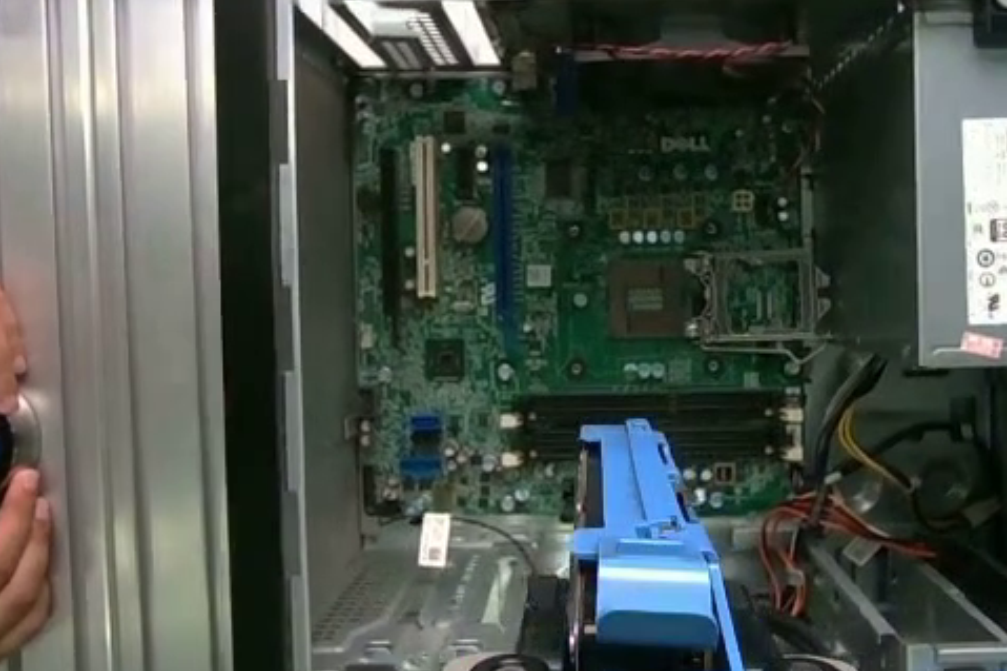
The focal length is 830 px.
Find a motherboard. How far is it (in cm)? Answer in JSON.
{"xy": [579, 266], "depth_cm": 45.5}
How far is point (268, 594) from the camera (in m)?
0.302
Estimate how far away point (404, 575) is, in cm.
41.9
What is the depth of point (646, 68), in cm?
36.2
